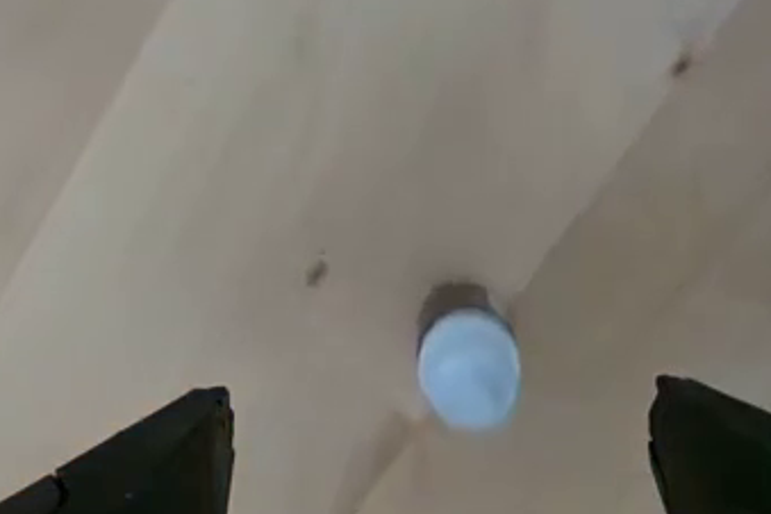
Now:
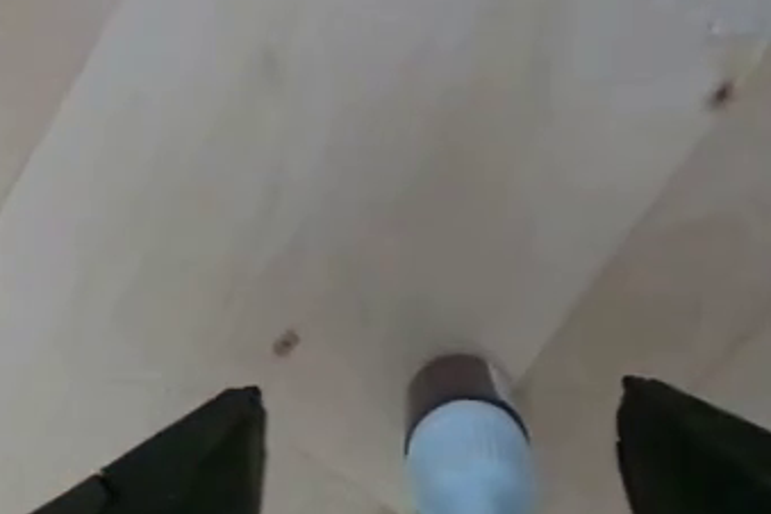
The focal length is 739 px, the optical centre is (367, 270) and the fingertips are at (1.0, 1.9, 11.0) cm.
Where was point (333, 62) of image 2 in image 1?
[356, 37]
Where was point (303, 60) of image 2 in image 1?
[331, 35]
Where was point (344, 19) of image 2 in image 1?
[366, 1]
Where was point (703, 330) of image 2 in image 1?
[664, 268]
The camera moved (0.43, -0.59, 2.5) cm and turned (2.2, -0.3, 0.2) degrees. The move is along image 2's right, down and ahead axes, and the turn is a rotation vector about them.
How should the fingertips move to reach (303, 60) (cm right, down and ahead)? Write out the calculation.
Same point in image 1: (331, 35)
Lens distortion: small
Corrected for the turn = (331, 35) rotated by (-2.2, 0.3, -0.2) degrees = (335, 66)
Shift in x = 335 - 303 = 32 px
Pixels from centre = 335 - 367 = -32 px
Depth = (focal length · move right - pixels from centre · move ahead) / shift = (739 · 0.43 - (-32) · 2.5) / 32 = (317.77 - (-80)) / 32 = 397.77 / 32 = 12.4 cm
Right of the camera = (x - centre x) · depth / focal length = (303 - 367) · 12.4 / 739 = -1.1 cm
Down from the camera = (y - centre y) · depth / focal length = (60 - 270) · 12.4 / 739 = -3.5 cm
Offset = (right, down, depth) - fingertips = (-1.1, -3.5, 12.4) - (1.0, 1.9, 11.0) = (-2.1, -5.4, 1.4) cm
Between the fingers? no
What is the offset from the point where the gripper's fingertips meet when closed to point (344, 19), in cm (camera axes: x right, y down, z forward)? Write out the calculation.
Same point in image 1: (366, 1)
Lens distortion: small
Corrected for the turn = (366, 1) rotated by (-2.2, 0.3, -0.2) degrees = (369, 33)
Shift in x = 369 - 344 = 25 px
Pixels from centre = 369 - 367 = 2 px
Depth = (focal length · move right - pixels from centre · move ahead) / shift = (739 · 0.43 - 2 · 2.5) / 25 = (317.77 - 5) / 25 = 312.77 / 25 = 12.5 cm
Right of the camera = (x - centre x) · depth / focal length = (344 - 367) · 12.5 / 739 = -0.4 cm
Down from the camera = (y - centre y) · depth / focal length = (19 - 270) · 12.5 / 739 = -4.2 cm
Offset = (right, down, depth) - fingertips = (-0.4, -4.2, 12.5) - (1.0, 1.9, 11.0) = (-1.4, -6.1, 1.5) cm
Between the fingers? no
